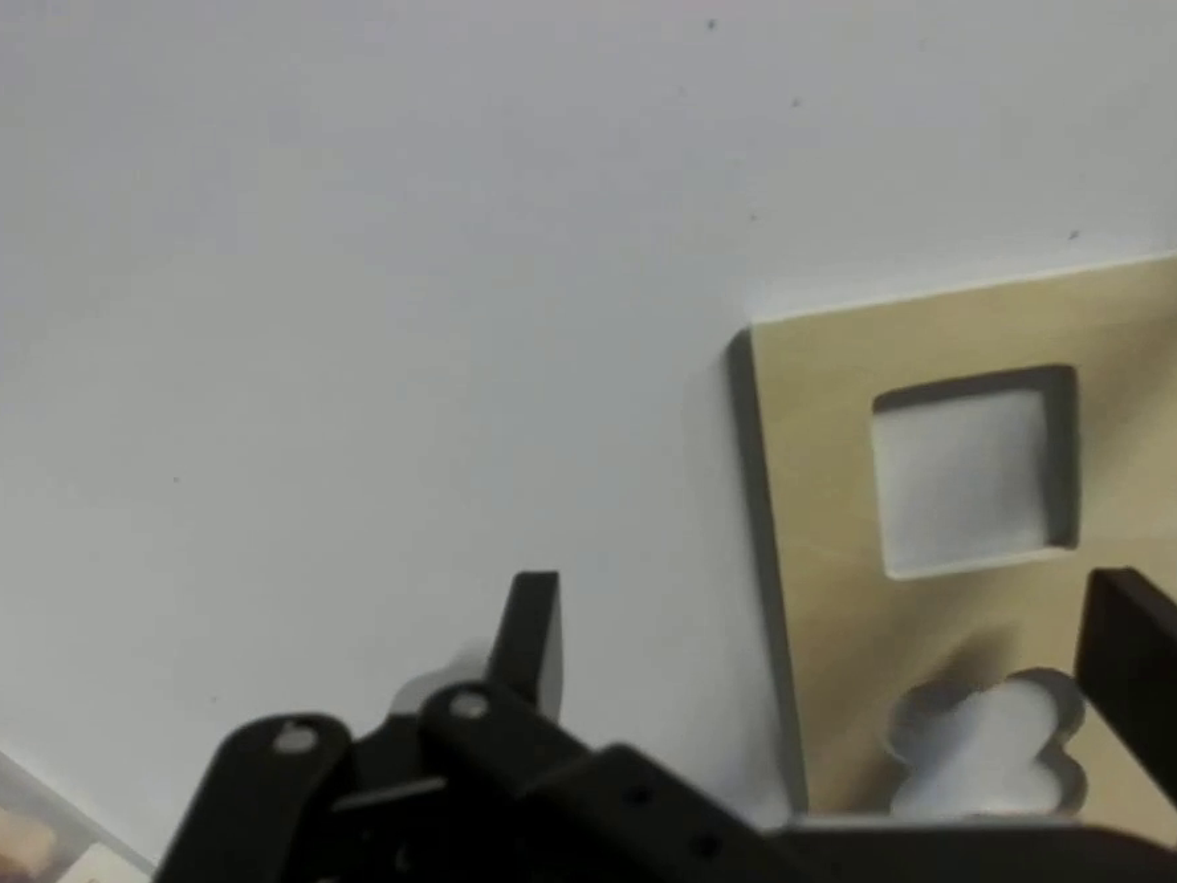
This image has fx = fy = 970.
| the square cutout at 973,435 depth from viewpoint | 6.7 inches |
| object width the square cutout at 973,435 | 1.4 inches |
